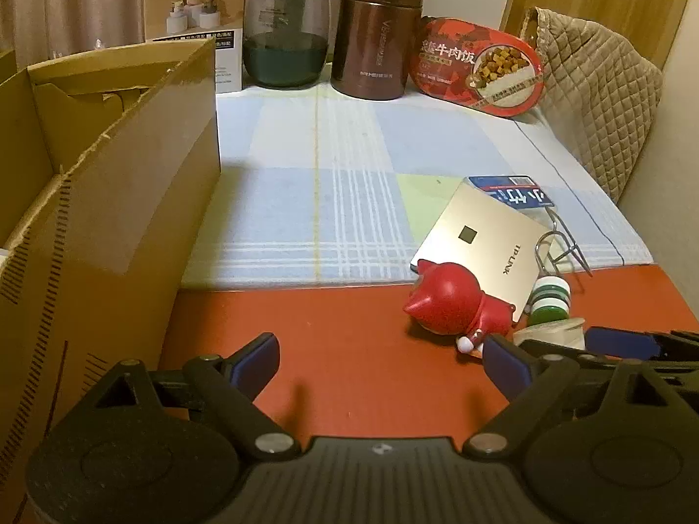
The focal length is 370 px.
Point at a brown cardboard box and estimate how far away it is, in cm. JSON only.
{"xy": [110, 165], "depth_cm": 11.5}
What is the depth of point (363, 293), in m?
0.25
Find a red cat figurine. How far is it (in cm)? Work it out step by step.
Location: (447, 300)
Opposite edges: (434, 333), (477, 279)
Size in pixels = √((477 - 434)² + (333 - 279)²) = 69 px
Real size ≈ 4.2 cm
Depth = focal length × real size / size in pixels = 370 × 4.2 / 69 = 22.5 cm
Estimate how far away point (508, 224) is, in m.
0.27
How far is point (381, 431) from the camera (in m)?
0.18
